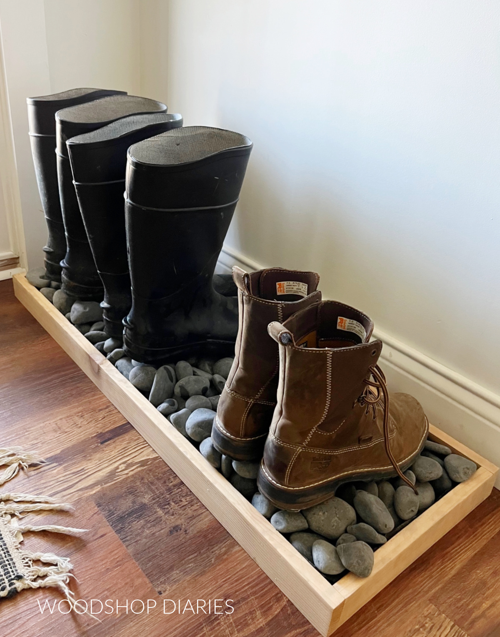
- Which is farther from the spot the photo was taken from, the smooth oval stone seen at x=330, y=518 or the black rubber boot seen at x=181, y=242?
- the black rubber boot
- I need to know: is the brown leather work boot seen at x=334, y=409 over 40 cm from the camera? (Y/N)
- Y
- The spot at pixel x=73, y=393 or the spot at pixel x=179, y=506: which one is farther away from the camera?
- the spot at pixel x=73, y=393
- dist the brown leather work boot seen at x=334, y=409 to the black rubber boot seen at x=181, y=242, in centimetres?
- 35.9 cm
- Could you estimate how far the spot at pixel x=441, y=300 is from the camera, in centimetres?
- 116.2 cm
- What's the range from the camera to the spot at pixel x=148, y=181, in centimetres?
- 110.3 cm
